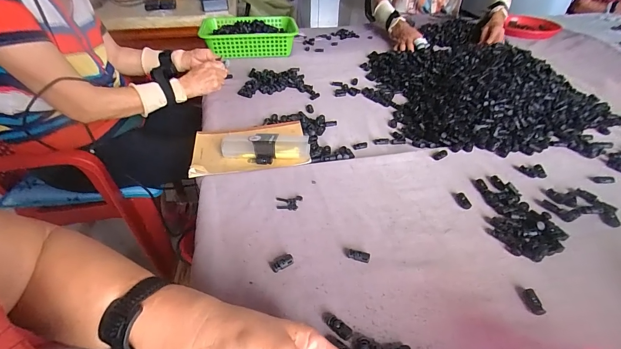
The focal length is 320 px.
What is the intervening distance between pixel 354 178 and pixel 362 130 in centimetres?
19.4

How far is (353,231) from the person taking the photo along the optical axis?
44.3 cm

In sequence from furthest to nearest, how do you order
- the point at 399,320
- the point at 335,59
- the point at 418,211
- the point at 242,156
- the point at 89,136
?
1. the point at 335,59
2. the point at 89,136
3. the point at 242,156
4. the point at 418,211
5. the point at 399,320

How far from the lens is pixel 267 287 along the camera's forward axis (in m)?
0.372

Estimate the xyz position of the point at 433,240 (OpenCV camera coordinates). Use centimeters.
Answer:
(16.9, 9.0, 43.3)

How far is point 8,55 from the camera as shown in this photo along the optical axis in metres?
0.538

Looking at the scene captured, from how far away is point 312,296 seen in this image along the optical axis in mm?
366

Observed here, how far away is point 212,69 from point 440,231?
2.207 feet

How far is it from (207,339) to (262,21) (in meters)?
1.090

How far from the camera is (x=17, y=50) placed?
538 millimetres

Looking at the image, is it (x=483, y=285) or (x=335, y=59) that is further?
(x=335, y=59)

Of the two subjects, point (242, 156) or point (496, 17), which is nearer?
point (242, 156)

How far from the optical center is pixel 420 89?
0.804 metres

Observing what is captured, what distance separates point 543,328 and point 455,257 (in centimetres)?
11.0

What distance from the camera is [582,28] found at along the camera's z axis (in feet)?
4.583

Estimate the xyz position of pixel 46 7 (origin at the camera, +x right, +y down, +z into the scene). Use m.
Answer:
(-0.504, -0.319, 0.603)

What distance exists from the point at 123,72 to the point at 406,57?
2.705 feet

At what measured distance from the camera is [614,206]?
482 mm

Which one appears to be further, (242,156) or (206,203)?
(242,156)

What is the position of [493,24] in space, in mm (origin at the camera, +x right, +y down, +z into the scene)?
(622, -511, 1075)

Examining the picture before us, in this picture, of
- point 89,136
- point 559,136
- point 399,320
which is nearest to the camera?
point 399,320

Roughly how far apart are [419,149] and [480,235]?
21.6cm

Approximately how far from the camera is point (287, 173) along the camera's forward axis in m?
0.533
